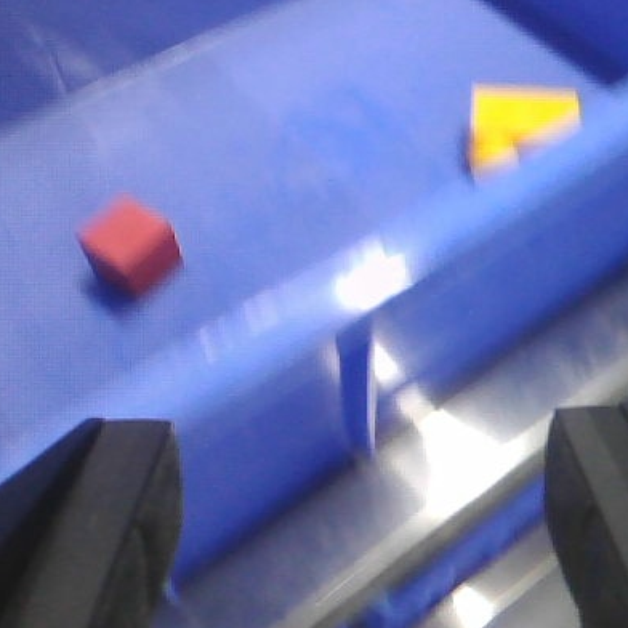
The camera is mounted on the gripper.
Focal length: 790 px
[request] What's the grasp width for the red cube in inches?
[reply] My estimate is 1.8 inches.
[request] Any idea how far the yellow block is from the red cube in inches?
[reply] 9.0 inches
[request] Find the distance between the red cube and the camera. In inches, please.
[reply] About 16.0 inches.
